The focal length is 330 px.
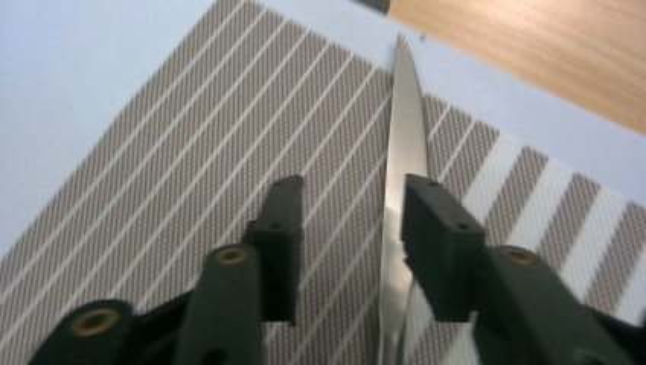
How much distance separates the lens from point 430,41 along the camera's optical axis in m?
0.155

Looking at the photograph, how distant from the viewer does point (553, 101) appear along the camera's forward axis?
0.481 feet

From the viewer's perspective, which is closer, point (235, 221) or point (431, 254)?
point (431, 254)

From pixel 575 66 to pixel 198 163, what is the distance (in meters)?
0.177

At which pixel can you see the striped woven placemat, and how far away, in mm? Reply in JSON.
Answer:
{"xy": [229, 137], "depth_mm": 148}

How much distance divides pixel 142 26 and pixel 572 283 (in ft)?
0.733

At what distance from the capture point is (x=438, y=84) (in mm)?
150

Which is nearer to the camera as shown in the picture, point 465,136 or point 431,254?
point 431,254

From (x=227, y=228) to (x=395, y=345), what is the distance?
80 mm

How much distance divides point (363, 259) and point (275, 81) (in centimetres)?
8.9

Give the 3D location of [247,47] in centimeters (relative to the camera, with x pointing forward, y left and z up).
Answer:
(15.9, 3.6, 6.5)

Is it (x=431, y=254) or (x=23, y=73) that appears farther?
(x=23, y=73)

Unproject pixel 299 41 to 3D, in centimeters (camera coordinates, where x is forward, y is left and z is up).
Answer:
(15.8, 1.1, 6.7)

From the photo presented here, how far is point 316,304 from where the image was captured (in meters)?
0.130

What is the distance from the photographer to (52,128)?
0.500ft

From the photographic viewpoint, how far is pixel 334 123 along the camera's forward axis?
0.148m

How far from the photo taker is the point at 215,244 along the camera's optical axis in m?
0.137

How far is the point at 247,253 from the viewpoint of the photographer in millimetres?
69
